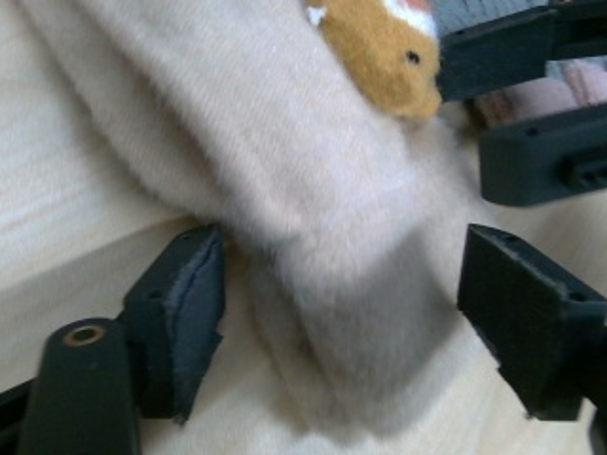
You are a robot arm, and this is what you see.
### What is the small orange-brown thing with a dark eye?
It looks like a small toy animal.

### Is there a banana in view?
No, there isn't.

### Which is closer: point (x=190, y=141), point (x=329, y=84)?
point (x=190, y=141)

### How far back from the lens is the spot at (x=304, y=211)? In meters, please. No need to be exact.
0.09

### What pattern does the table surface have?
Pale wood grain

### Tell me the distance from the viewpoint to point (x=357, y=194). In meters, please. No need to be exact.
0.12

